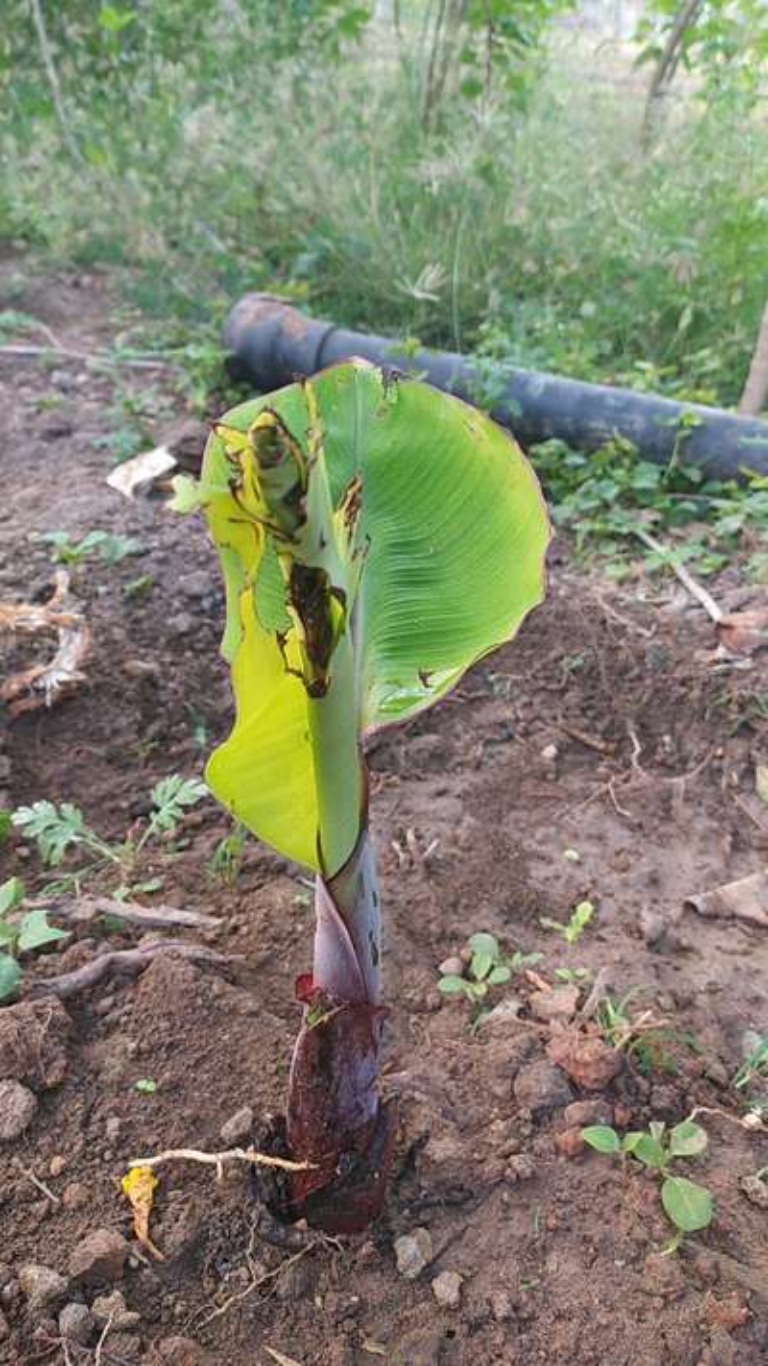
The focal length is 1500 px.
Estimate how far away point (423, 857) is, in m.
0.941
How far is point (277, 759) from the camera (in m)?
0.561
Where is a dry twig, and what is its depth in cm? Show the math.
Position in the image: (121, 965)
Edge pixels: (29, 988), (223, 953)
Apparent size = sqrt((223 - 29)**2 + (988 - 953)**2) = 197 px
Real size ~ 10.5 cm
Distance = focal length * real size / apparent size = 1500 * 10.5 / 197 = 79.9 cm
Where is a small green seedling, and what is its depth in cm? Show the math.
Position in the image: (87, 840)
Edge pixels: (25, 838), (206, 794)
Apparent size = sqrt((206 - 25)**2 + (838 - 794)**2) = 186 px
Real size ~ 10.7 cm
Distance = focal length * real size / apparent size = 1500 * 10.7 / 186 = 86.3 cm
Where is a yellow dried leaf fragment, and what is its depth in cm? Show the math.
Position in the image: (143, 1203)
Edge pixels: (135, 1167), (158, 1261)
Apparent size = sqrt((158 - 135)**2 + (1261 - 1167)**2) = 97 px
Real size ~ 4.5 cm
Distance = focal length * real size / apparent size = 1500 * 4.5 / 97 = 69.6 cm
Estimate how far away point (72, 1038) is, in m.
0.763
